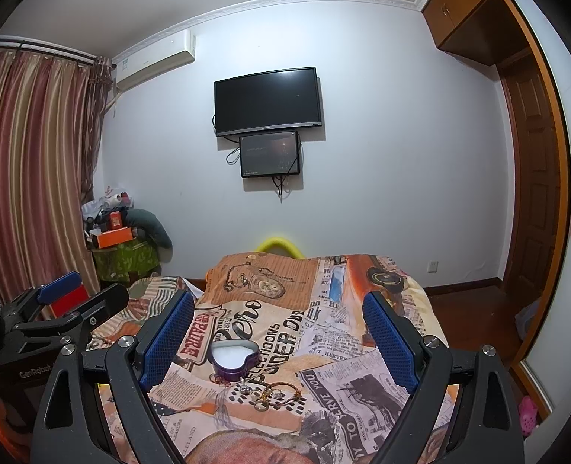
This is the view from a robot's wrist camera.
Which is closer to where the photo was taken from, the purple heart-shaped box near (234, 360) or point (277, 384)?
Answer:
Point (277, 384)
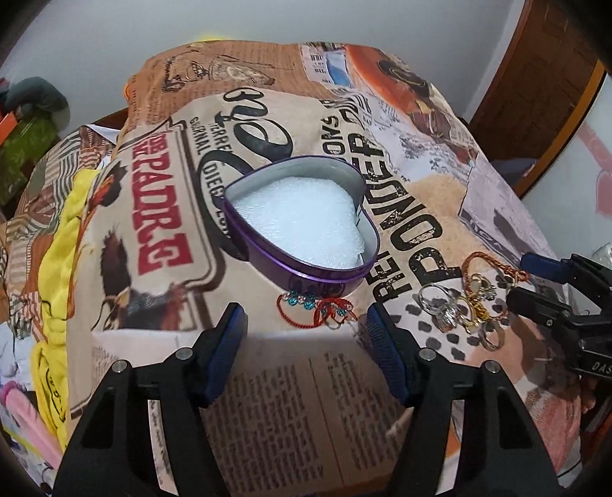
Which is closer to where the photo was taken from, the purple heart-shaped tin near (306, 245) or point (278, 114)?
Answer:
The purple heart-shaped tin near (306, 245)
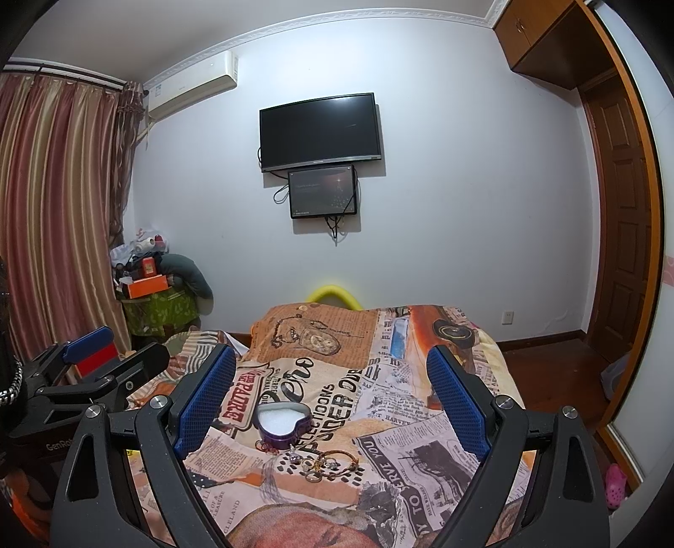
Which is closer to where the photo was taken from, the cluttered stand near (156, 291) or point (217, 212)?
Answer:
The cluttered stand near (156, 291)
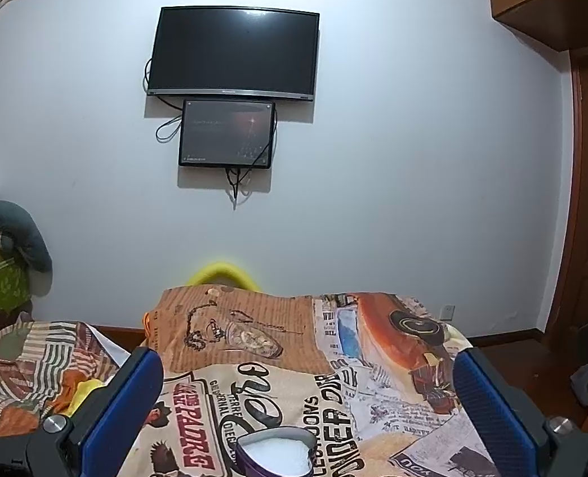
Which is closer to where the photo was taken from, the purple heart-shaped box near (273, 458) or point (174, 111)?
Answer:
The purple heart-shaped box near (273, 458)
